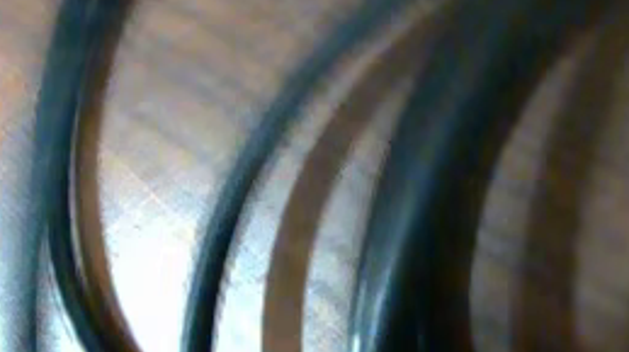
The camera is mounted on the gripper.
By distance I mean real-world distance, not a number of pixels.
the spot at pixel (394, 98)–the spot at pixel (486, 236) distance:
2.6 cm.
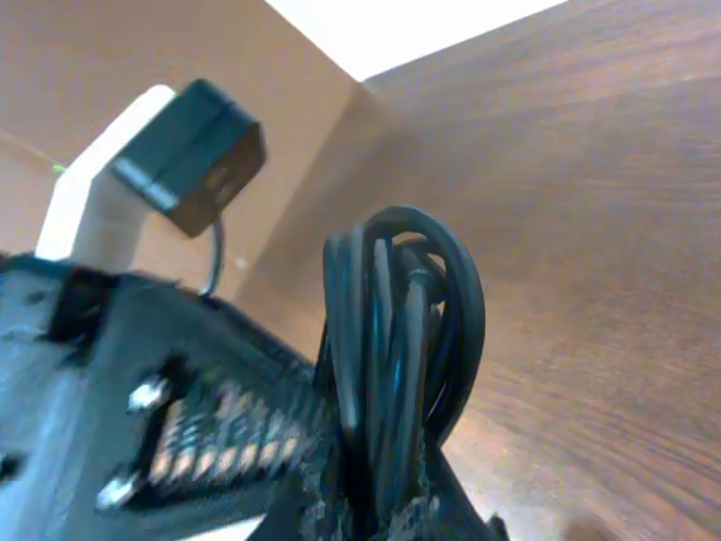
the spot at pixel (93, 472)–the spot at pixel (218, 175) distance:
9.8 cm.
